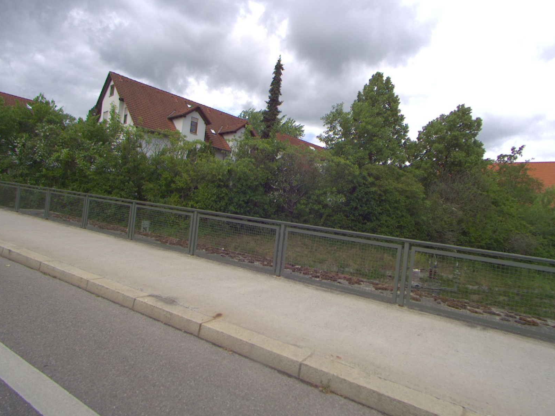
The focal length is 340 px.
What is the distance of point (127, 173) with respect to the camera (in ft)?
66.3

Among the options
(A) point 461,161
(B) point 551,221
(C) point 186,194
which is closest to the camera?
(C) point 186,194

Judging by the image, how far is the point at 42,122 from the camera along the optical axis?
19868 mm

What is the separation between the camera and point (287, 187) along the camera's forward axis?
2359cm

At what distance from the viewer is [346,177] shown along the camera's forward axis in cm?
2328

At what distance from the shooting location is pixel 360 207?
23343 millimetres

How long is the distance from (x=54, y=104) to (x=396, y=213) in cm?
2299

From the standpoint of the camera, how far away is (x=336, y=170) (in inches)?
937

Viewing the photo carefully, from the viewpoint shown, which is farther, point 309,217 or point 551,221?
point 551,221

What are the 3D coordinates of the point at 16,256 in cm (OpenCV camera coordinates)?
(-504, 90, 675)

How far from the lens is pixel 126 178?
777 inches

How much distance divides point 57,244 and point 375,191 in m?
19.4

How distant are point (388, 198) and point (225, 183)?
11298mm

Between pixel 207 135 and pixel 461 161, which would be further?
pixel 207 135

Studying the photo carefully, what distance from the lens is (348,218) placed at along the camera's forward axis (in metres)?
23.3

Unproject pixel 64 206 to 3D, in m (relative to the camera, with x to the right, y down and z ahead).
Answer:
(-12.28, -0.08, 20.20)

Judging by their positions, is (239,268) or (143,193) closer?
(239,268)

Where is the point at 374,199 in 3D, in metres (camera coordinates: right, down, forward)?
(6.86, -0.54, 23.87)

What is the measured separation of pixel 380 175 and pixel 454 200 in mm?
6500

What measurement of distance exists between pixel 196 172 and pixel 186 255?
47.9 ft

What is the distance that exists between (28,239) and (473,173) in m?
28.2

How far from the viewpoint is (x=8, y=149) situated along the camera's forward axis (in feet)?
68.3

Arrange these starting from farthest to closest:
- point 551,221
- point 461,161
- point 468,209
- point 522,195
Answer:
point 522,195, point 551,221, point 461,161, point 468,209
